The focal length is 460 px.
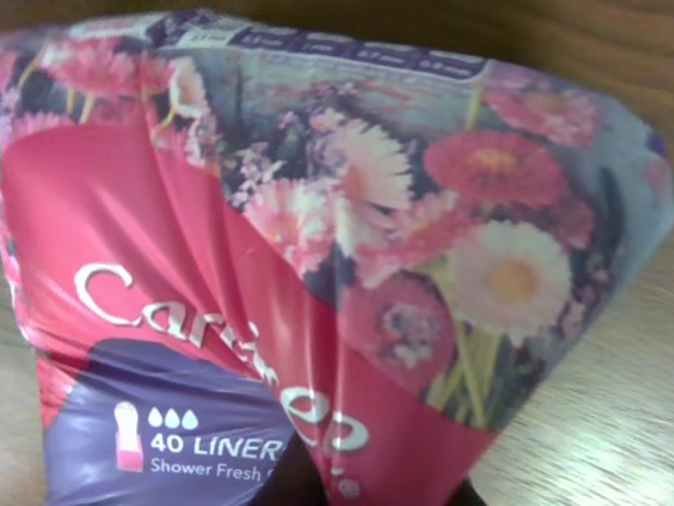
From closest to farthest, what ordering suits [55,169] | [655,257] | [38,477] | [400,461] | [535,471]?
1. [400,461]
2. [55,169]
3. [655,257]
4. [535,471]
5. [38,477]

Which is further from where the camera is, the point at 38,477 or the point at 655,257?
the point at 38,477

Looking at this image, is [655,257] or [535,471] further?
[535,471]

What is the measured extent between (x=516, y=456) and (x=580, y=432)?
0.071 feet

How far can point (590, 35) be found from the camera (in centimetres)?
10.7

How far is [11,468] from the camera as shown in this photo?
0.687ft

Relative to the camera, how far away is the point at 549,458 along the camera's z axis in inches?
5.50

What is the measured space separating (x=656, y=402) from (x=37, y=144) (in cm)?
16.7

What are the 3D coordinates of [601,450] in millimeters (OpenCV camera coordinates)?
(82, 61, 134)

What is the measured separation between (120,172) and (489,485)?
0.144m

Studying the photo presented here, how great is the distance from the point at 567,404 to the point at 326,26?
0.131 metres

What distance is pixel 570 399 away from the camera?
13.3cm

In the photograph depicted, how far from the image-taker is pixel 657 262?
11.6 centimetres

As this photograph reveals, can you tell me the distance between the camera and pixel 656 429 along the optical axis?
128 millimetres

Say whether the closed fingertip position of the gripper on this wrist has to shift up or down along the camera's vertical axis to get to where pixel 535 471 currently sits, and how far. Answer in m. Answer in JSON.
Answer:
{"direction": "down", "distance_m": 0.036}

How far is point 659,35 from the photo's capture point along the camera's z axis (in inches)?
4.06

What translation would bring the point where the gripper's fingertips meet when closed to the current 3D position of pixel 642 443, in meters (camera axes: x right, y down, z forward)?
(0.086, 0.023, 0.036)

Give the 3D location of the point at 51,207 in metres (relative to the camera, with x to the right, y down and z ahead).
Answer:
(-0.054, -0.009, 0.089)

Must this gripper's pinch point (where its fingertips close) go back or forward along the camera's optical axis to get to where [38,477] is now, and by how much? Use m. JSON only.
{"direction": "forward", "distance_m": 0.111}

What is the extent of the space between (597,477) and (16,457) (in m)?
0.232

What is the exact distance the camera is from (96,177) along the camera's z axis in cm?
8.6

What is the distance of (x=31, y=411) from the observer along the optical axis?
0.643ft

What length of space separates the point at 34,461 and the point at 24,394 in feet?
0.110

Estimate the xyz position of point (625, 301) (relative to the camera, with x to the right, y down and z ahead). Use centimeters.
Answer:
(8.1, 1.3, 12.1)

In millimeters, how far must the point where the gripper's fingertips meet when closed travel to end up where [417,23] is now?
98

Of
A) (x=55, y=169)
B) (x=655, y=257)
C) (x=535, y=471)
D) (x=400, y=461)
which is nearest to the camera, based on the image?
(x=400, y=461)
